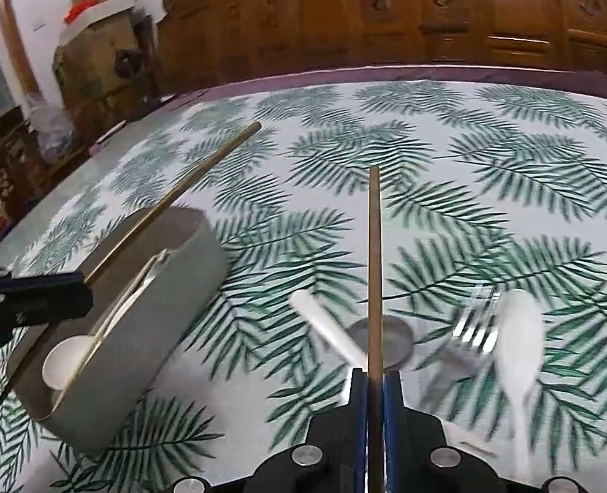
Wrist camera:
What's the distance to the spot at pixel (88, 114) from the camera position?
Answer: 166.7 cm.
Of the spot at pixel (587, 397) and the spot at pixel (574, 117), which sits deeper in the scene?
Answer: The spot at pixel (574, 117).
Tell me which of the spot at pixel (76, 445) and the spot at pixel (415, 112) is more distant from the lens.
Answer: The spot at pixel (415, 112).
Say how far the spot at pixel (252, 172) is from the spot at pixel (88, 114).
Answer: 172.9 cm.
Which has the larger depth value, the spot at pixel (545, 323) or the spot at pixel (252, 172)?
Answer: The spot at pixel (252, 172).
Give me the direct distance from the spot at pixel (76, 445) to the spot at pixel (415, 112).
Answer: 53.6 cm.
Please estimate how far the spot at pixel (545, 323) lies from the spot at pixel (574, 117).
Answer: 37.4 cm.
